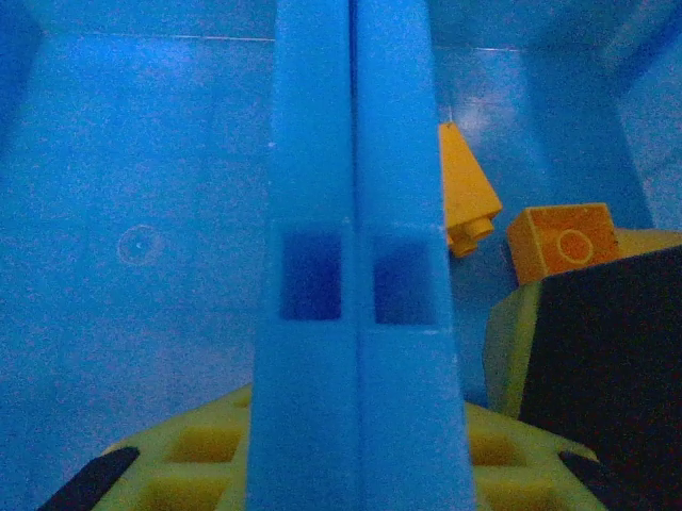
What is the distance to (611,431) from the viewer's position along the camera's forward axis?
6.3 cm

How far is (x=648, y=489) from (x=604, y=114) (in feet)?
0.572

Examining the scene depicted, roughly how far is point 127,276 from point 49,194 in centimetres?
4.8

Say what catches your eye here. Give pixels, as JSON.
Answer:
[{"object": "divider wall", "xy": [357, 160]}]

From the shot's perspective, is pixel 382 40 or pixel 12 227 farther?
pixel 12 227

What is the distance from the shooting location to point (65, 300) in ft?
0.473

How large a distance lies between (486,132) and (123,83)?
0.157 m

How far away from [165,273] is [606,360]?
135 mm

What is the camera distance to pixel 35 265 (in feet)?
0.485

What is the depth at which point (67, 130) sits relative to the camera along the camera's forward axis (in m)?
0.167

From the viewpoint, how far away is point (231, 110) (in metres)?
0.173

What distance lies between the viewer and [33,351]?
0.456ft

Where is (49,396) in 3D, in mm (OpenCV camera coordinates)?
(-96, 47, 135)

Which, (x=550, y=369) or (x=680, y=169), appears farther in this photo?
(x=680, y=169)

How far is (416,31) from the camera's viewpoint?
63 millimetres

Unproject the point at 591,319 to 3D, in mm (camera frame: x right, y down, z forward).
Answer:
(41, 11, 68)

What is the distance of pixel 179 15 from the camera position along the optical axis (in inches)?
6.81
